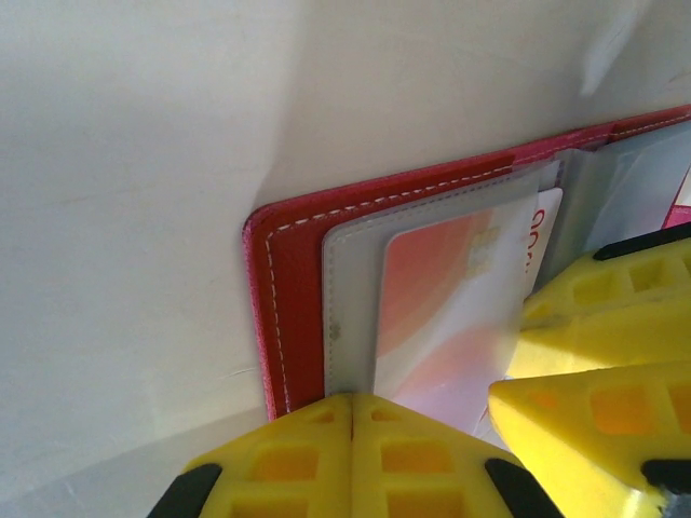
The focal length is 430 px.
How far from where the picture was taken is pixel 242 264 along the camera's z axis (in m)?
0.068

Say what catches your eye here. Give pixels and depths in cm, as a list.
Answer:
- pale pink-white card (432, 292): 9.1 cm

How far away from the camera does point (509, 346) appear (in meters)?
0.122

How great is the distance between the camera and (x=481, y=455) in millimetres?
64

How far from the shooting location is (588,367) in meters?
0.106

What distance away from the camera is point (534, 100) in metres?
0.092

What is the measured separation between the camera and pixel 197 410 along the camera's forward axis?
77mm

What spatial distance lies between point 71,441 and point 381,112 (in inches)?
2.83

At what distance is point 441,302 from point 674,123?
10.5 cm

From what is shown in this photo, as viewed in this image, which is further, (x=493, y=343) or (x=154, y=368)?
(x=493, y=343)

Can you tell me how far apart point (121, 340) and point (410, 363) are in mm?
61

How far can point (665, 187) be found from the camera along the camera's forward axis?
136 millimetres

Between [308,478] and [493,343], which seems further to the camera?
[493,343]

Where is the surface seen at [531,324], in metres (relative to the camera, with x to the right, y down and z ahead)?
(0.050, 0.018, 0.115)

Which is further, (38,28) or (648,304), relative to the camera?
(648,304)

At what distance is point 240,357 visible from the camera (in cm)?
7.7

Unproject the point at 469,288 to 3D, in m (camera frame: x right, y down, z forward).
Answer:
(0.028, 0.007, 0.098)
